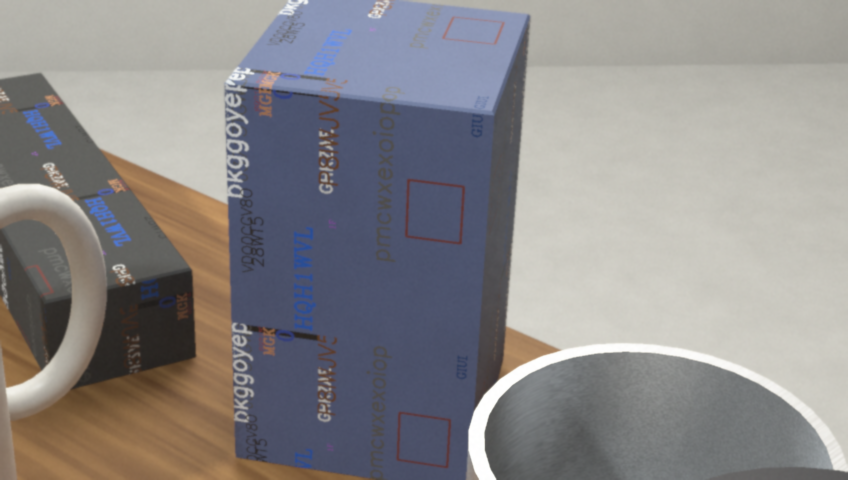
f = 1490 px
**Question:** Of the spot at (781,332) and the box located at (372,232), which is a longer way from the camera?
(A) the box located at (372,232) (B) the spot at (781,332)
**Answer:** B

**Question:** In terms of depth, which comes first from the camera: the spot at (580,289) or the spot at (629,476)?
(A) the spot at (580,289) (B) the spot at (629,476)
**Answer:** B

**Question:** depth check: the spot at (283,195) vs the spot at (834,188), which is farther
(A) the spot at (834,188) (B) the spot at (283,195)
**Answer:** A

**Question:** Which one's nearer, the spot at (259,21) or the spot at (379,228)?
(A) the spot at (259,21) (B) the spot at (379,228)
**Answer:** B

**Question:** Let me check the distance from the spot at (379,228) to the spot at (834,188).
(A) 217 centimetres (B) 381 centimetres
**Answer:** A

